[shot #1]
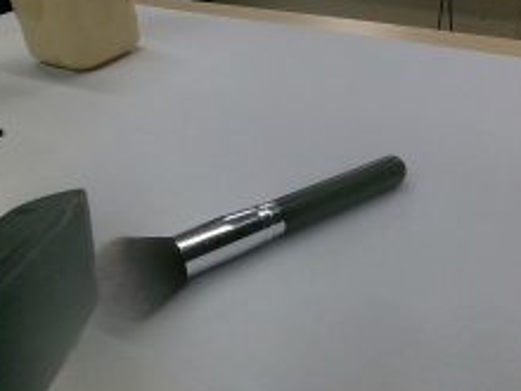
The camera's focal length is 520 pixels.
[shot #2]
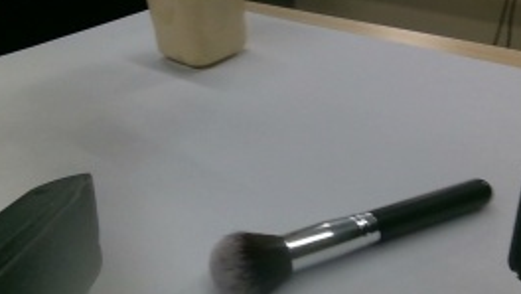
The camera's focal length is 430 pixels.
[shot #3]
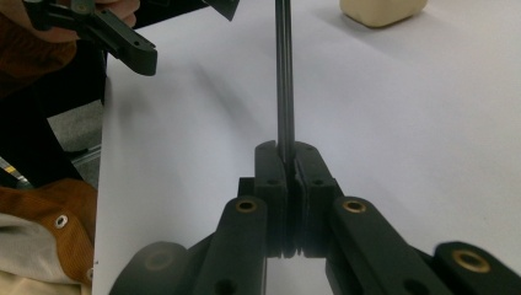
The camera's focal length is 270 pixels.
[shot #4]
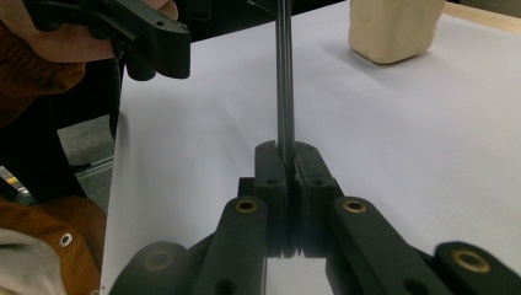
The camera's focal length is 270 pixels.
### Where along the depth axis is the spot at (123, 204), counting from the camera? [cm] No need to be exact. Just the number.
23

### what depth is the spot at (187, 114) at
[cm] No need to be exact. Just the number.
32

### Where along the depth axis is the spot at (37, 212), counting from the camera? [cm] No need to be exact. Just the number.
26

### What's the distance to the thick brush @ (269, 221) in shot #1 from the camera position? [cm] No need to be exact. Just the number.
24

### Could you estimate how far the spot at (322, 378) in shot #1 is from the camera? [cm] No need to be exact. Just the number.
19

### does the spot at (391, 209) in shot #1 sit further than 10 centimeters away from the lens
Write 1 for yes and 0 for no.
1

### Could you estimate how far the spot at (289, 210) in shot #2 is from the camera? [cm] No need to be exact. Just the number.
26

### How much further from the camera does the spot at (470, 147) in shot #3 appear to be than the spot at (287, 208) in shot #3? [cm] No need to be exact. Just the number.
10

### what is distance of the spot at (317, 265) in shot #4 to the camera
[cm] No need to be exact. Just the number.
17

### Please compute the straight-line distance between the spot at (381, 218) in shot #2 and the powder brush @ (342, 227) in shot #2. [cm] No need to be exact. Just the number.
2

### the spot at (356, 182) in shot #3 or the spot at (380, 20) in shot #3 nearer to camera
spot at (356, 182) in shot #3

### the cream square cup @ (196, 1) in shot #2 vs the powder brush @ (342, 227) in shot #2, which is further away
cream square cup

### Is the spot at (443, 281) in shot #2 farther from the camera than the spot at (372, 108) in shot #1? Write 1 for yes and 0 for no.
0

